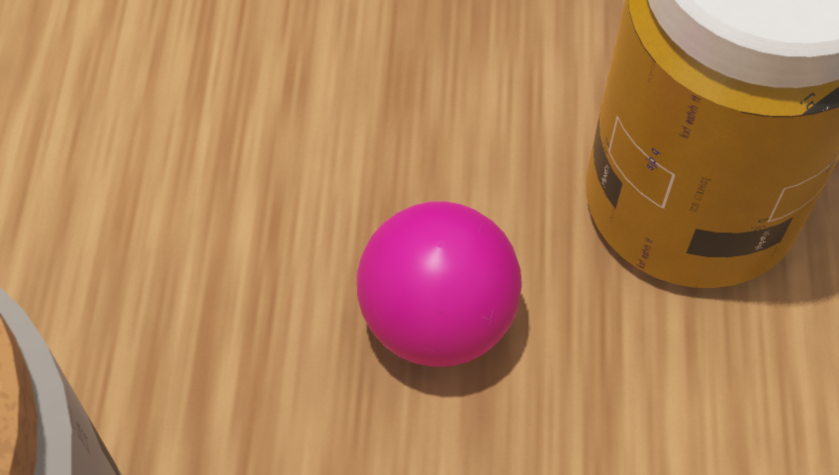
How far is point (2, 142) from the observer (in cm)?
38.7

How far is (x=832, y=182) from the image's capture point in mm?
383

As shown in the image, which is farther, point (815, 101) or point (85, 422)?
point (815, 101)

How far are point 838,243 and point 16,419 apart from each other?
257mm

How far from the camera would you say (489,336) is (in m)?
0.330

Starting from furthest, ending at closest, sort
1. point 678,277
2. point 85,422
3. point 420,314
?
1. point 678,277
2. point 420,314
3. point 85,422

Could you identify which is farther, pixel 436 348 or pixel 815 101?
pixel 436 348

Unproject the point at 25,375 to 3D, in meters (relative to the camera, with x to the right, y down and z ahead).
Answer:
(-0.059, 0.021, 0.197)

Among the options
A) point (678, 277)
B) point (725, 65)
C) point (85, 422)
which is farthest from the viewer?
point (678, 277)

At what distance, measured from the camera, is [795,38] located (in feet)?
0.893

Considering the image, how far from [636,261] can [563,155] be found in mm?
44

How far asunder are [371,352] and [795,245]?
12.4 centimetres

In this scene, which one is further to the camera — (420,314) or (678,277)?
(678,277)

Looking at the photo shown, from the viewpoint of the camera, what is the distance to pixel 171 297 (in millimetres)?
363

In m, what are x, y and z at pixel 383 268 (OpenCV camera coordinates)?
(-0.009, 0.008, 0.326)

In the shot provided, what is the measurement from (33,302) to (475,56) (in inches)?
5.88

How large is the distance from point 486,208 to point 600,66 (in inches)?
2.44

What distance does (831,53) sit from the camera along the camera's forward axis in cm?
27.3

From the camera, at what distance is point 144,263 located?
0.368 metres

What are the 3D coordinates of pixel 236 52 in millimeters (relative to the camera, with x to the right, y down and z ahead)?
(-56, -57, 404)

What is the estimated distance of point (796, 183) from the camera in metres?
0.316

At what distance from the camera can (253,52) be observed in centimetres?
40.4
